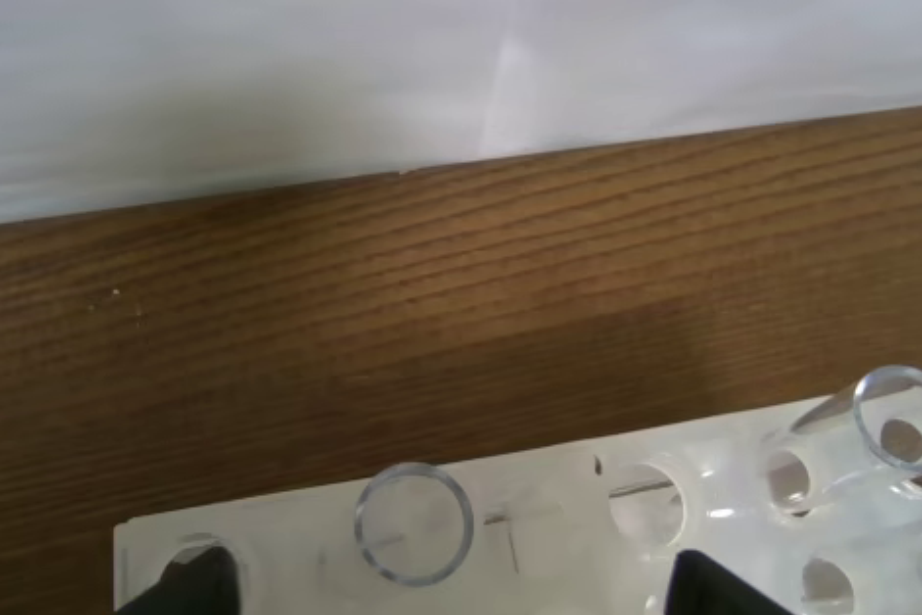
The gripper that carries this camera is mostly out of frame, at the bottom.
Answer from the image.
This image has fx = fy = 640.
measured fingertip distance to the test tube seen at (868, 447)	3.8 inches
